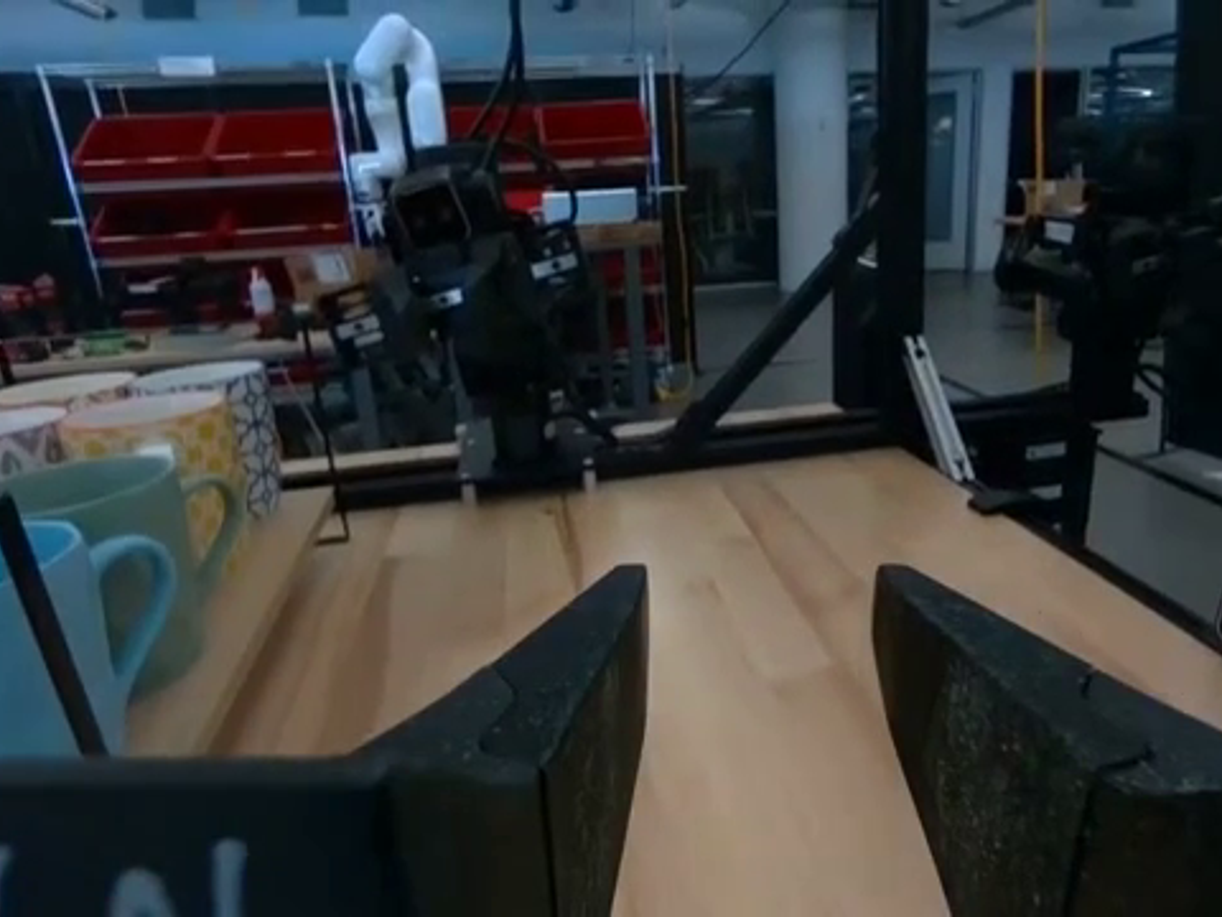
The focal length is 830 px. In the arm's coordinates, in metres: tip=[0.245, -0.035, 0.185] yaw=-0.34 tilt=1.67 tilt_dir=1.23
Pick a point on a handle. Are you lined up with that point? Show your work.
Handle: at (131, 546)
Spot straight below the gripper: below the image
Gap right in the image ~ -0.250 m
Gap up in the image ~ 0.214 m
Image right, in the arm's axes = (cos(yaw), sin(yaw)) = (cos(-0.34), sin(-0.34)) = (0.943, -0.333)
Image up, in the arm's axes = (-sin(yaw), cos(yaw)) = (0.333, 0.943)
Move = gap right * image right + gap up * image up = -0.250 * (0.943, -0.333) + 0.214 * (0.333, 0.943) = (-0.164, 0.285) m
Target = tip + move = (0.245, -0.035) + (-0.164, 0.285) = (0.081, 0.250) m
Length of the move = sqrt((-0.164)**2 + 0.285**2) = 0.329 m
Lined up (within 0.02 m)? 0.329 >= 0.02, so no
